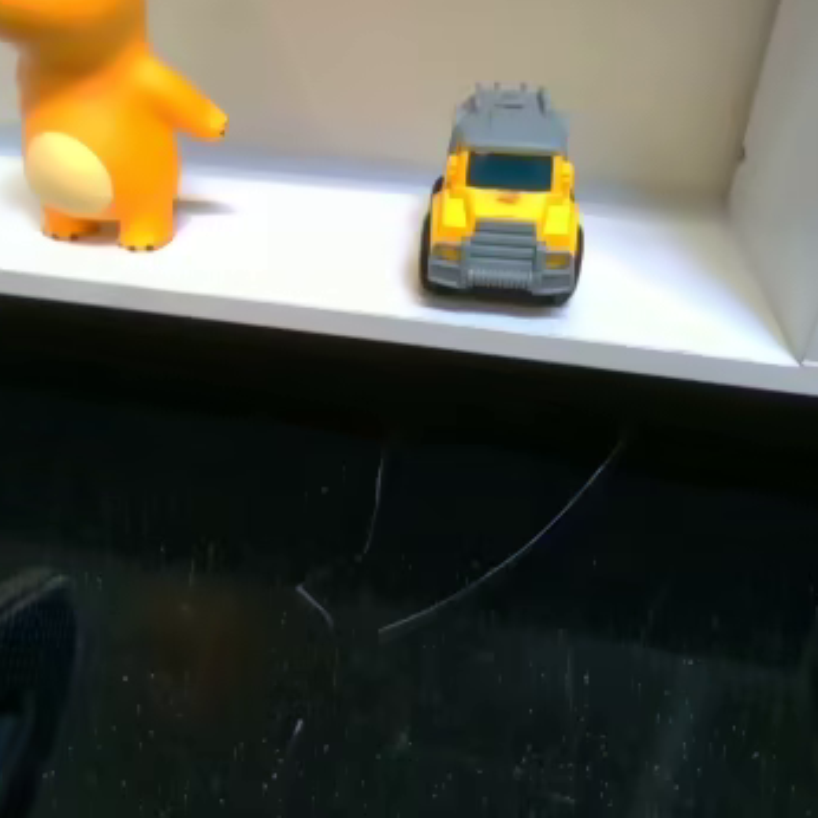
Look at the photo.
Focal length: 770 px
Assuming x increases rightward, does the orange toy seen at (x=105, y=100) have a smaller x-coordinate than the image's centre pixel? yes
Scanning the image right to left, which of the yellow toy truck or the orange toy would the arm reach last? the orange toy
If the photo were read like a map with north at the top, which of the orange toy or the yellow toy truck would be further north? the orange toy
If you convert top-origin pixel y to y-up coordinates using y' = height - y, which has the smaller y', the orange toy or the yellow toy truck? the yellow toy truck
